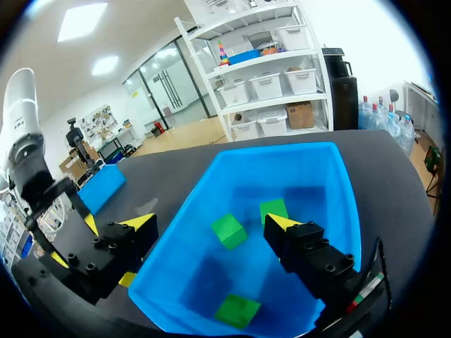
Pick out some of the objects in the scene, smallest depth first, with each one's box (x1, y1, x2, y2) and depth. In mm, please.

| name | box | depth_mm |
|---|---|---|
| blue plastic bin | [129, 142, 361, 338] | 142 |
| green cube | [260, 199, 288, 226] | 151 |
| green cube | [211, 214, 247, 250] | 157 |
| blue plastic bin | [78, 165, 126, 215] | 380 |
| white storage bin | [285, 68, 317, 95] | 958 |
| blue plastic bin | [228, 50, 260, 65] | 1025 |
| white storage bin | [249, 73, 283, 100] | 1130 |
| white metal shelf | [206, 49, 318, 79] | 1159 |
| white metal shelf | [221, 93, 327, 115] | 1250 |
| cardboard box | [286, 101, 314, 130] | 1257 |
| white storage bin | [257, 107, 288, 137] | 1288 |
| white storage bin | [218, 80, 250, 106] | 1313 |
| white storage bin | [231, 111, 259, 140] | 1466 |

